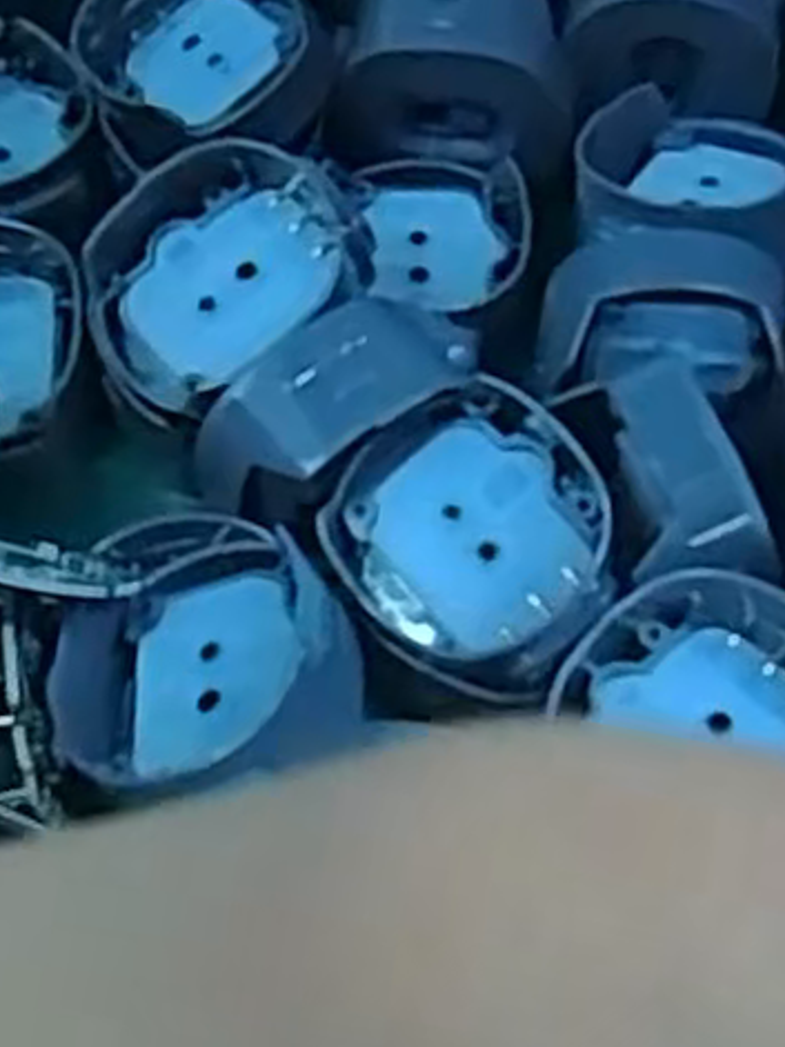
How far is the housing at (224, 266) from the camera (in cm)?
16.7
